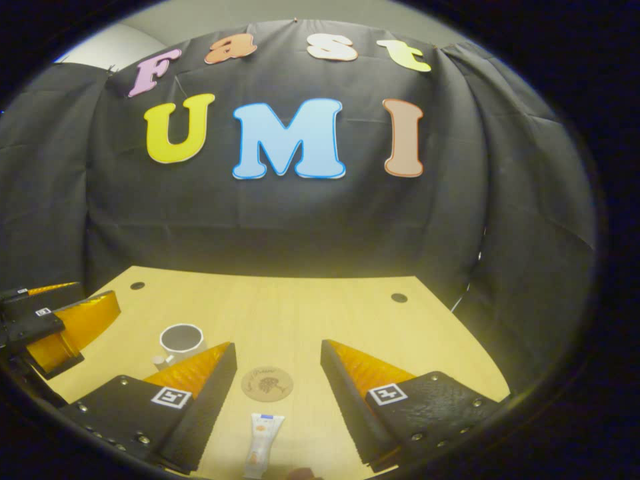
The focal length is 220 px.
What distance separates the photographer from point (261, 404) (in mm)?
235

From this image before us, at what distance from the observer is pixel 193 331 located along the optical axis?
0.28 metres

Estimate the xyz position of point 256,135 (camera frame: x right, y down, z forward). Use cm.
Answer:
(-19.4, -40.0, 61.4)

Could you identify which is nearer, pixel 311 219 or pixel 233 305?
pixel 233 305

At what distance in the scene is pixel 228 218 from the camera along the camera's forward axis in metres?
0.69

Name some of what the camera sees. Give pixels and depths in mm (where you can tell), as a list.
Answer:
- cup (181, 340): 272 mm
- toothpaste tube (263, 443)
- round brown coaster (267, 384): 283 mm

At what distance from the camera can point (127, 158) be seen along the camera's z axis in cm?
55.4

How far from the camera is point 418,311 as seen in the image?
52.7 cm

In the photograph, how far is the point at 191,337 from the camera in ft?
0.93

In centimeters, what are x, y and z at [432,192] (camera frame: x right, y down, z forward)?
(39.7, -18.5, 66.0)

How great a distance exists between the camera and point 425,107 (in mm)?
567

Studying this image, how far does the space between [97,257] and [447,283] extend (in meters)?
1.61

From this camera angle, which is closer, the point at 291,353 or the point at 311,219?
the point at 291,353

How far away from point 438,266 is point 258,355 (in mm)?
698

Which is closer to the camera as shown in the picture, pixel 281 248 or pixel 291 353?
pixel 291 353

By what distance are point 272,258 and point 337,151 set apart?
1.498 ft

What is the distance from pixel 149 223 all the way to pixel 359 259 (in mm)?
826

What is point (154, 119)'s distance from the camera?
53.9cm
